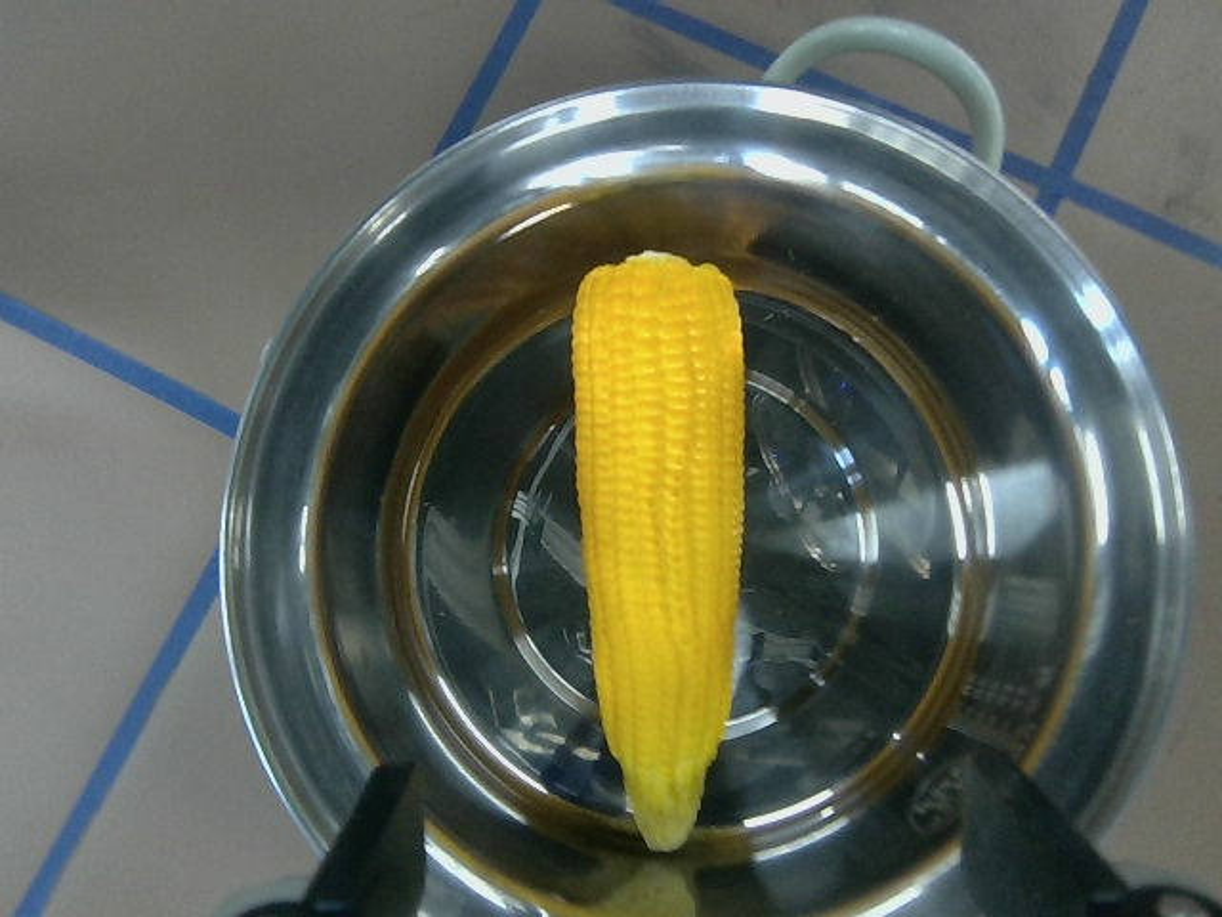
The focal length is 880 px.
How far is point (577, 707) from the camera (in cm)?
30.3
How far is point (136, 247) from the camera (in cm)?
37.3
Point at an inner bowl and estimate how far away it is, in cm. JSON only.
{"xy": [965, 543], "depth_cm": 27.9}
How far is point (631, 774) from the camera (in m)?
0.267
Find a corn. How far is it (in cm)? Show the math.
Pixel: (659, 371)
Edges: (658, 255), (658, 849)
Apparent span = 849 - 255 = 594 px
Real span ~ 18.0 cm
Distance = focal length * real span / apparent span = 880 * 18.0 / 594 = 26.7 cm
